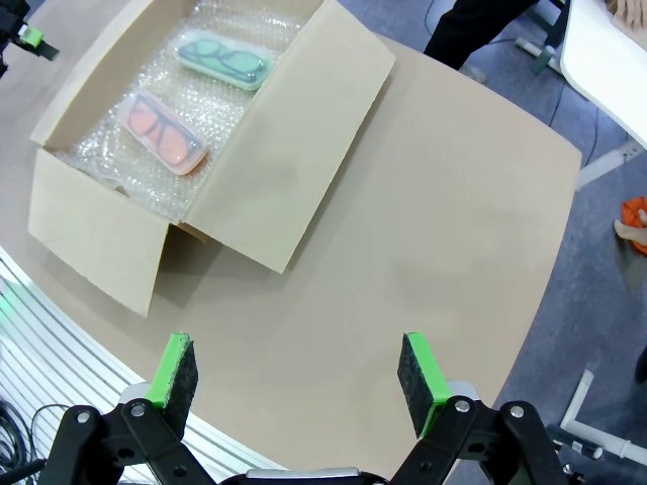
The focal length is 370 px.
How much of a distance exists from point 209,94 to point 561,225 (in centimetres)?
53.8

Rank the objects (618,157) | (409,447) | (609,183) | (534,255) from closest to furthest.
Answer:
(409,447) → (534,255) → (618,157) → (609,183)

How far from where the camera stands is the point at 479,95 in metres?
0.48

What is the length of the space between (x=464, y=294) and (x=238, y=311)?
0.922 ft

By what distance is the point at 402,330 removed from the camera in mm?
428

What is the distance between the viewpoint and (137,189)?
448 millimetres

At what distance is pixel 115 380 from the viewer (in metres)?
0.42

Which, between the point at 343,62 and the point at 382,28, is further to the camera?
the point at 382,28

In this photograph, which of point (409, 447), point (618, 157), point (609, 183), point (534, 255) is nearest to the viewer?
point (409, 447)

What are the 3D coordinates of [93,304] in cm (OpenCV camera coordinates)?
(-31.9, 7.6, 43.3)

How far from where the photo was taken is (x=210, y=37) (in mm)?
474

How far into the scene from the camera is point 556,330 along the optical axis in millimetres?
1257

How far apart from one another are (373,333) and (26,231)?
0.56 meters

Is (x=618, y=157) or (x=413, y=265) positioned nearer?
(x=413, y=265)

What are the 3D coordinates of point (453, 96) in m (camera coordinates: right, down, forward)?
(0.188, -0.224, 0.480)

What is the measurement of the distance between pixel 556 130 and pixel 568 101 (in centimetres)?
23.7

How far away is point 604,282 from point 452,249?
1386 mm

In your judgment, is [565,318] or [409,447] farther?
[565,318]

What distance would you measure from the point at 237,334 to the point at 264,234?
12.9 centimetres

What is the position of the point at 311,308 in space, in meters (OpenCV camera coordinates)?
(-0.015, 0.070, 0.433)

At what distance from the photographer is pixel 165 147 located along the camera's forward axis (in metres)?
0.45

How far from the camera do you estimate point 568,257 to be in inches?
51.36

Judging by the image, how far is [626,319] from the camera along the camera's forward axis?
1.26m
